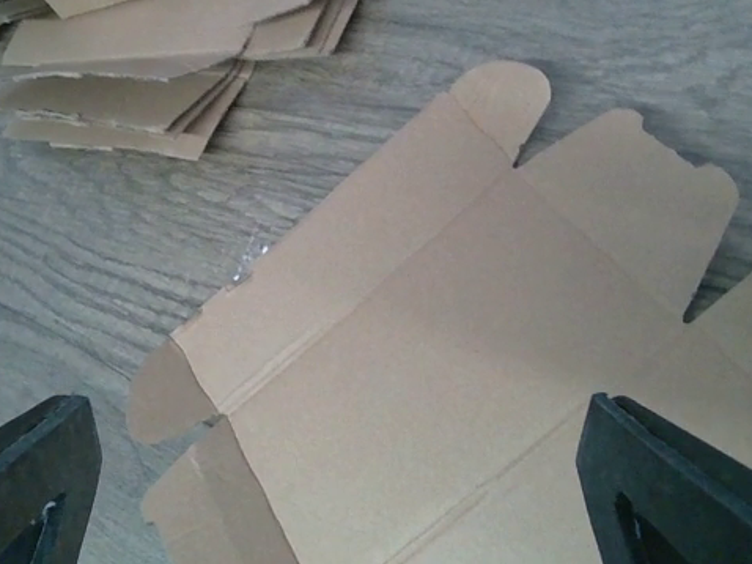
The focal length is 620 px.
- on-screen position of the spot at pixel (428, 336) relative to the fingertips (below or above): above
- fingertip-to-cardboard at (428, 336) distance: 169 mm
